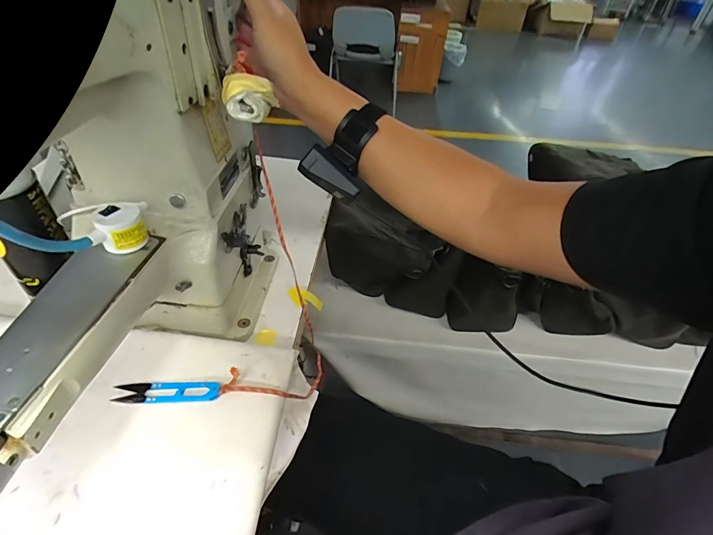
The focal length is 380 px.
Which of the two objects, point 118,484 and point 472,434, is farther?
point 472,434

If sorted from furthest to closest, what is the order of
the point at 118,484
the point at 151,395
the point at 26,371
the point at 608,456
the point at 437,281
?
the point at 608,456, the point at 437,281, the point at 151,395, the point at 118,484, the point at 26,371

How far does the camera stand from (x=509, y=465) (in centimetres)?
51.9

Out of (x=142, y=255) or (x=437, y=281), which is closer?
(x=142, y=255)

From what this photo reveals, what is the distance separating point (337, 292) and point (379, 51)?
221.3 centimetres

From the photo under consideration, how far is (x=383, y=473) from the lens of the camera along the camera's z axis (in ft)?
1.760

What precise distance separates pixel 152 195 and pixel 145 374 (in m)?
0.183

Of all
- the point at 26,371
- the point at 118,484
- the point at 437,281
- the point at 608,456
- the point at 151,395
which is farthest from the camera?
the point at 608,456

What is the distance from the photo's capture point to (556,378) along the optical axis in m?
0.767

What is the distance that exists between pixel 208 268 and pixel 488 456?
43.9 centimetres

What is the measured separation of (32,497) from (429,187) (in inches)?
17.17

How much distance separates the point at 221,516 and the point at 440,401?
62.5 centimetres

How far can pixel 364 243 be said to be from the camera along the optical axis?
66.3 centimetres

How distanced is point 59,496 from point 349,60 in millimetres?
2795

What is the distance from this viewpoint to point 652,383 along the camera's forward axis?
0.750m

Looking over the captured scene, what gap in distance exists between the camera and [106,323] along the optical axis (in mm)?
291

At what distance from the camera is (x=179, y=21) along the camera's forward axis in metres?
0.286

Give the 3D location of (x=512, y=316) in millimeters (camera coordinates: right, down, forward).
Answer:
(296, 94, 729)

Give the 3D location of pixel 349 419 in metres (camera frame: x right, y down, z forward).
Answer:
(-0.010, 0.219, 0.555)

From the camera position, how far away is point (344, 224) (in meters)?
0.661

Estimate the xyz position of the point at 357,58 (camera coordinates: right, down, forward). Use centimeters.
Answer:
(0.8, -140.8, 259.6)

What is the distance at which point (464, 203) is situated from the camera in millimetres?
380

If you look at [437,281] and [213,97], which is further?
[437,281]
